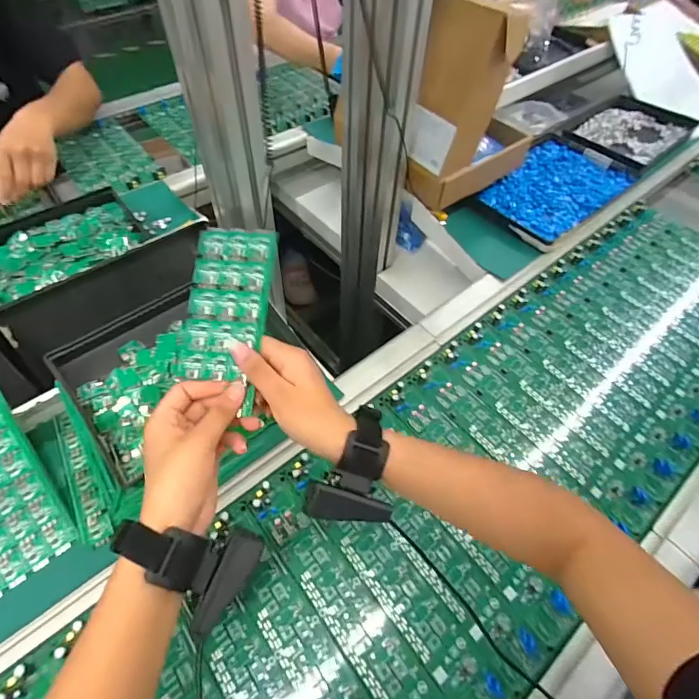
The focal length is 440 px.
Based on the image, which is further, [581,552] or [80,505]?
[80,505]

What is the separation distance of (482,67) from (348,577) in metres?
0.603

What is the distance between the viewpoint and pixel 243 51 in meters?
0.385

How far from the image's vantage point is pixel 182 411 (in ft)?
1.185

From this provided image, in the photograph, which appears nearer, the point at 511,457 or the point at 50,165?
the point at 511,457

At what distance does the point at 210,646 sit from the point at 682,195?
116.8cm

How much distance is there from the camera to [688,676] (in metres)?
0.262

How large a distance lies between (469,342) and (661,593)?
1.102 ft

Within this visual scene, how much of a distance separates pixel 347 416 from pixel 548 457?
0.275 meters

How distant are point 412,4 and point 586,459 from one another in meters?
0.541

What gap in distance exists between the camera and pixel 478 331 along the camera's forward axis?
593 millimetres

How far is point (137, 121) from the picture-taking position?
2.998 ft

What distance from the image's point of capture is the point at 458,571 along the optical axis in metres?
0.439

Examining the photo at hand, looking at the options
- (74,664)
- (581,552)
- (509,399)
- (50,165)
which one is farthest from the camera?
(50,165)

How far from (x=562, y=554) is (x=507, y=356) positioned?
0.299 m

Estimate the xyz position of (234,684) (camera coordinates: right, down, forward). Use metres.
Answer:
(-0.097, 0.280, 0.385)

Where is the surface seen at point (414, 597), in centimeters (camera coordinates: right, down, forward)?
(6.0, 23.0, 42.5)

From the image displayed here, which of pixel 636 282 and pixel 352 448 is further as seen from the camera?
pixel 636 282

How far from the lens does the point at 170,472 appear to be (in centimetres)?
31.6

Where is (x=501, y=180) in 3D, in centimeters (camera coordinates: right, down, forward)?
(26.5, -29.5, 75.6)

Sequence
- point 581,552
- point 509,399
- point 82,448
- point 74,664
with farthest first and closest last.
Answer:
point 509,399 > point 82,448 > point 581,552 > point 74,664

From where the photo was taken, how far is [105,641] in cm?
27.4

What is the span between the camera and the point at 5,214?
69.0cm
